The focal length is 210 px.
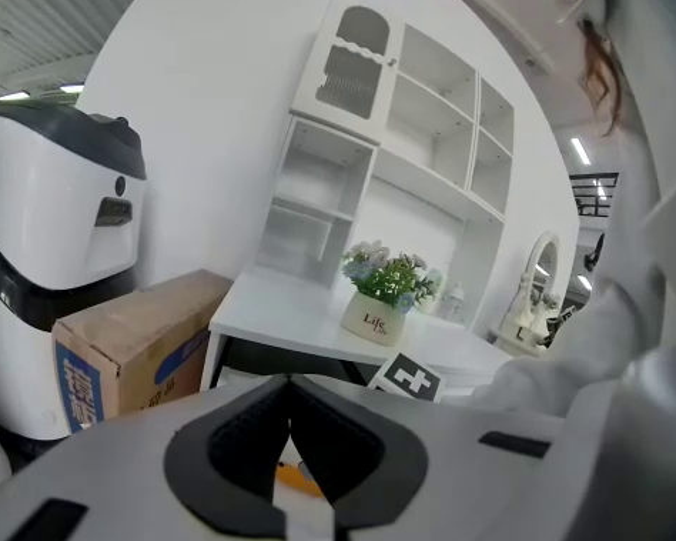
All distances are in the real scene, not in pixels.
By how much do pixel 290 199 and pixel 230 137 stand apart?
42.5cm

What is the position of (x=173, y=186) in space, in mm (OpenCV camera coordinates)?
(-636, -344, 662)

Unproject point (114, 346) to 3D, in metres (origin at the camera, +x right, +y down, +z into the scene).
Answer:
(-0.315, 0.114, 0.198)

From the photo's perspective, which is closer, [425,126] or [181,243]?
[181,243]

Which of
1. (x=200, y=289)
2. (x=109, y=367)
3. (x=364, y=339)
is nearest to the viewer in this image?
(x=109, y=367)

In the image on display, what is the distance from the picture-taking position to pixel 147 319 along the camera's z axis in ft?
0.97

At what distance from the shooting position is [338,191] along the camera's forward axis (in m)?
0.87

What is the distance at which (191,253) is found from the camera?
73.1 cm

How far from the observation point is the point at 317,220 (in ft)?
2.83

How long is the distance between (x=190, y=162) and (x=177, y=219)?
0.783ft

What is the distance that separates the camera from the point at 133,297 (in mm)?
329

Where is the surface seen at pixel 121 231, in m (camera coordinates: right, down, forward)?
(-0.592, -0.112, 0.410)

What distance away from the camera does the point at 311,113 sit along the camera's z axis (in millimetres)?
552

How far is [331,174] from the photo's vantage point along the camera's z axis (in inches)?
33.53

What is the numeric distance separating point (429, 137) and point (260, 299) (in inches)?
42.63

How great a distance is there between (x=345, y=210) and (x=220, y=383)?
647mm

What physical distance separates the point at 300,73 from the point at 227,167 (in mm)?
523

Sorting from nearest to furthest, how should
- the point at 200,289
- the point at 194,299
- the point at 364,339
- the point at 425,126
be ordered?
1. the point at 364,339
2. the point at 194,299
3. the point at 200,289
4. the point at 425,126

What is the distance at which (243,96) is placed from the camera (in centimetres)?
67.5

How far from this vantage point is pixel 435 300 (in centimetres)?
94.3

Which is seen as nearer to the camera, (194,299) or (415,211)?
(194,299)

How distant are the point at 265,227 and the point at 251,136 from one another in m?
0.38

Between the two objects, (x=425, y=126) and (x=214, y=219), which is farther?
(x=425, y=126)
